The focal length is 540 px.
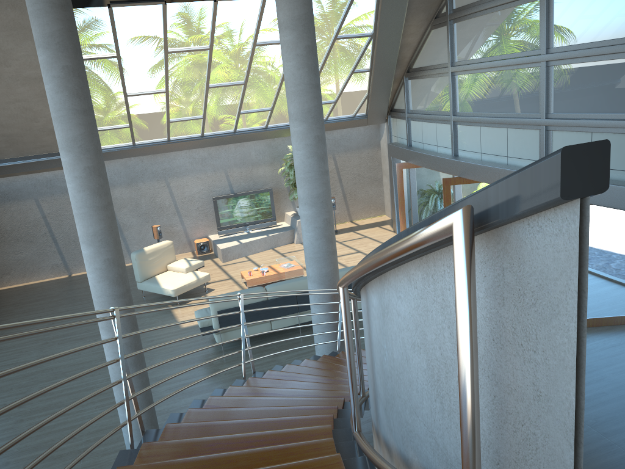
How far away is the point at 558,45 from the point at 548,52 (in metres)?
0.18

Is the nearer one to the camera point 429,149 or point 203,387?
point 203,387

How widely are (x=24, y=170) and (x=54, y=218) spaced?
1594 mm

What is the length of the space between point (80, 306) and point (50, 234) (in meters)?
2.89

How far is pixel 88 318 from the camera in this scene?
34.1ft

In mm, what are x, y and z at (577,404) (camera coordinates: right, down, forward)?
(503, 323, 1030)

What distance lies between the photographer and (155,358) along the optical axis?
844 cm

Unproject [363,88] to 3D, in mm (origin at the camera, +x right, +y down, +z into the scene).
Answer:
(1157, -3304, 12284)

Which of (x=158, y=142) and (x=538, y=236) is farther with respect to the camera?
(x=158, y=142)

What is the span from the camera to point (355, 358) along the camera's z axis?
19.4 ft

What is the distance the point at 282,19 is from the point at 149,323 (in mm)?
6321

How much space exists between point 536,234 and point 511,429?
478 millimetres

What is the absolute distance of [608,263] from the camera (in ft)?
25.2

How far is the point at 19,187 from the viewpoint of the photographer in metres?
12.6

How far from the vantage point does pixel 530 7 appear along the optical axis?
7.69 meters

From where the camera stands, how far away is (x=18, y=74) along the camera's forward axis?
8767 mm

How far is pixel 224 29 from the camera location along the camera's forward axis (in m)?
8.90

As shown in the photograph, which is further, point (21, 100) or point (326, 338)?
point (21, 100)

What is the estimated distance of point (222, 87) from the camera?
10.6 meters

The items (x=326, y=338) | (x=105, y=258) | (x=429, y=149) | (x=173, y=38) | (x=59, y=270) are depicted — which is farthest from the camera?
(x=59, y=270)

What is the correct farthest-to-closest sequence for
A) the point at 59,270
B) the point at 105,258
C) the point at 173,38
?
the point at 59,270
the point at 173,38
the point at 105,258

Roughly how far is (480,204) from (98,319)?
2.10 metres

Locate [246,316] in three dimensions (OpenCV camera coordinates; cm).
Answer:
(-100, 125, 824)
